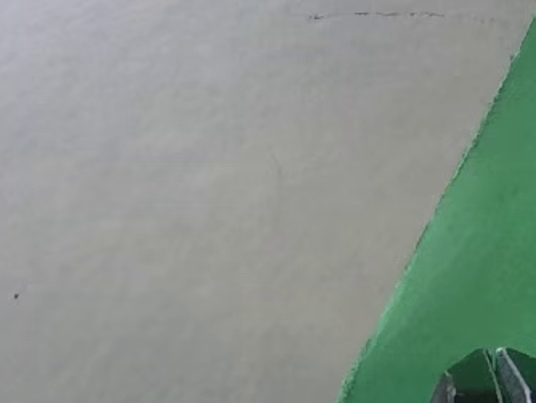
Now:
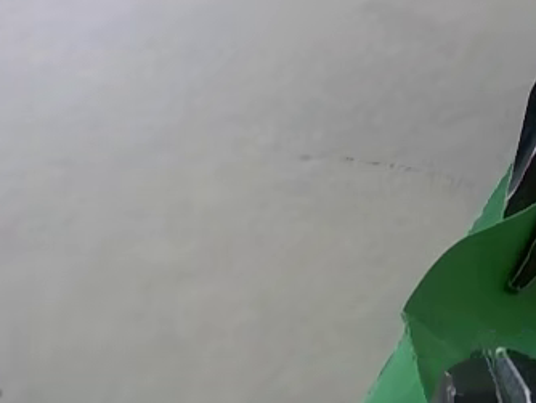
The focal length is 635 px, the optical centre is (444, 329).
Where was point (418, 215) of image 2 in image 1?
[445, 62]
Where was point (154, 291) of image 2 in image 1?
[163, 177]
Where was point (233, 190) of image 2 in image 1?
[239, 63]
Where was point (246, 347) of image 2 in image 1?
[262, 224]
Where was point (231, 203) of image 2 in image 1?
[238, 77]
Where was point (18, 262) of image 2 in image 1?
[27, 167]
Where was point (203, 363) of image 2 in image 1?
[217, 245]
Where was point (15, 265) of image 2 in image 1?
[24, 171]
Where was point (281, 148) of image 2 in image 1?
[289, 13]
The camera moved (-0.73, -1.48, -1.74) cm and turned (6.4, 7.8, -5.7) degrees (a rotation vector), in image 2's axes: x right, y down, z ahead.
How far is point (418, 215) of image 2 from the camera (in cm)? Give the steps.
In image 1: (445, 62)
Lens distortion: small
With the camera's turn undone = (445, 62) rotated by (-6.4, -7.8, 5.7) degrees = (382, 138)
Disparity in y = 138 - 215 = -77 px
Pixels from centre = 138 - 329 = -191 px
Depth = (focal length × move down - pixels from centre × move ahead) / disparity = (635 × (-1.48) - (-191) × (-1.74)) / (-77) = (-939.8 - 332.34) / (-77) = -1272.14 / (-77) = 16.5 cm
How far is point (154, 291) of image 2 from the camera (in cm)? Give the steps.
In image 1: (163, 177)
Lens distortion: small
With the camera's turn undone = (163, 177) rotated by (-6.4, -7.8, 5.7) degrees = (75, 210)
Disparity in y = 210 - 291 = -81 px
Pixels from centre = 210 - 329 = -119 px
Depth = (focal length × move down - pixels from centre × move ahead) / disparity = (635 × (-1.48) - (-119) × (-1.74)) / (-81) = (-939.8 - 207.06) / (-81) = -1146.86 / (-81) = 14.2 cm
